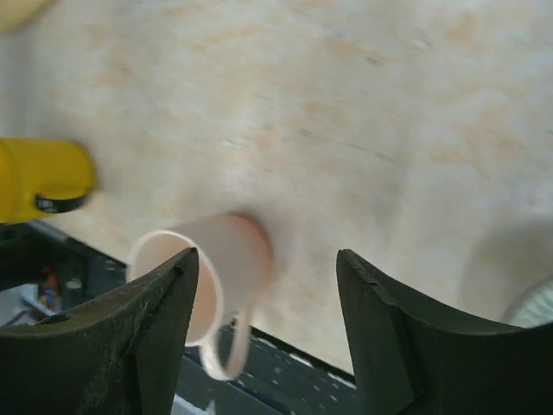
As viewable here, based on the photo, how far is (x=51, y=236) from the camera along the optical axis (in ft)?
1.453

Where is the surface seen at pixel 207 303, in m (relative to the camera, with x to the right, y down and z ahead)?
(-0.059, 0.079, 0.289)

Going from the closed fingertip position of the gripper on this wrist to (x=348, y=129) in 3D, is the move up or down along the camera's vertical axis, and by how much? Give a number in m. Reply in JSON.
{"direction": "up", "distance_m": 0.082}

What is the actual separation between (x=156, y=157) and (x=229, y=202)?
0.319ft

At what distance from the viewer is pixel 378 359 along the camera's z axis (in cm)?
9.5

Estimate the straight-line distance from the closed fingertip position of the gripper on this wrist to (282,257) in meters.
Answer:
0.153

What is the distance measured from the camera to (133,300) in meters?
0.089

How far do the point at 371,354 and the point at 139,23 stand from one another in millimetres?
364

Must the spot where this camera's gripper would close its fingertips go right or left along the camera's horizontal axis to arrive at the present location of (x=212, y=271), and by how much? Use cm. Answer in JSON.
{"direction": "left", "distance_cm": 3.9}

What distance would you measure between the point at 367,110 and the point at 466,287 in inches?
5.78

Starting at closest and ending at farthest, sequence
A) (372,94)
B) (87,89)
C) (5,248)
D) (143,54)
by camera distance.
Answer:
(372,94) < (143,54) < (87,89) < (5,248)

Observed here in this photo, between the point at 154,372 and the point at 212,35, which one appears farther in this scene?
the point at 212,35

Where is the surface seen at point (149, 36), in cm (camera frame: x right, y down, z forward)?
(-12.5, -17.0, 32.9)

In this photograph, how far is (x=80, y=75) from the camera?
37.9 cm

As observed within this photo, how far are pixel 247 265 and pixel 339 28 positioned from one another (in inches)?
7.56

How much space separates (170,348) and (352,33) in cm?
24.1

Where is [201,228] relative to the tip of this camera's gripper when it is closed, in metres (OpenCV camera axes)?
(-0.052, -0.006, 0.104)

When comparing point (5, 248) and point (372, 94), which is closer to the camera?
point (372, 94)

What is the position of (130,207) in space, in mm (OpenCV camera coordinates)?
(-163, -3, 375)

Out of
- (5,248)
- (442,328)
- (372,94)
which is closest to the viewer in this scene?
(442,328)

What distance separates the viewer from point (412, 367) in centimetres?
7.2

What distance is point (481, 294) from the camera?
0.236m

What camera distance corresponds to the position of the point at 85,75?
375 millimetres

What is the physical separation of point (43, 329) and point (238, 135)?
253mm

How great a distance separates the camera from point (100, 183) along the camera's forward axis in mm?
391

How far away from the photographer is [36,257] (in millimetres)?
423
